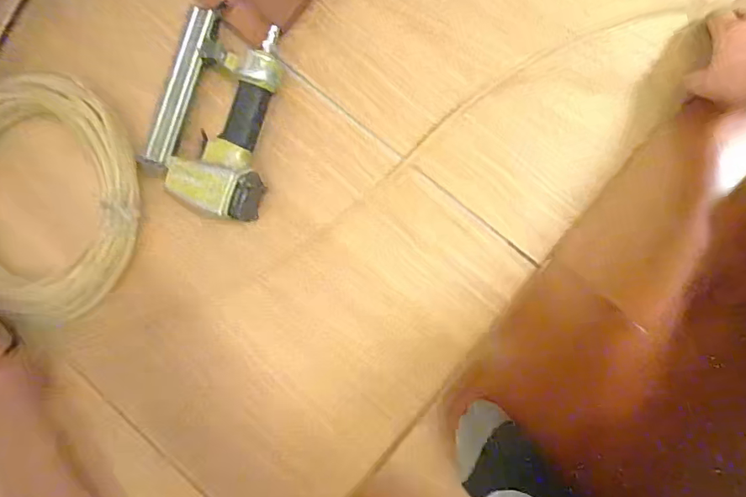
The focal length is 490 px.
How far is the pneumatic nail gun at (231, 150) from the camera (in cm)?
59.7
